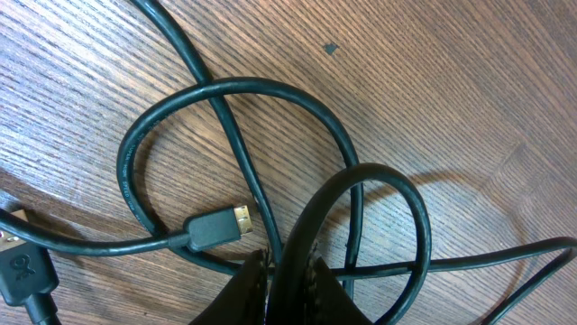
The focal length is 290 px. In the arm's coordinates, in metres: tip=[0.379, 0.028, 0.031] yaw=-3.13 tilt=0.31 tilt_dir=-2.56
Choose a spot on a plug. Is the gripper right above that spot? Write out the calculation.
Plug: at (215, 228)
Going straight down, the gripper lands at: (286, 266)
Offset right in the image ≈ -0.022 m
Offset up in the image ≈ -0.003 m
Image right, in the arm's axes = (cos(yaw), sin(yaw)) = (cos(-3.13), sin(-3.13)) = (-1.000, -0.012)
Image up, in the arm's axes = (-sin(yaw), cos(yaw)) = (0.012, -1.000)
Move = offset right × image right + offset up × image up = -0.022 × (-1.000, -0.012) + (-0.003) × (0.012, -1.000) = (0.022, 0.003) m
Goal = tip + move = (0.379, 0.028) + (0.022, 0.003) = (0.401, 0.031) m
Length of the move = √(0.022² + 0.003²) = 0.022 m
Lined up (within 0.02 m)? 0.022 ≥ 0.02, so no
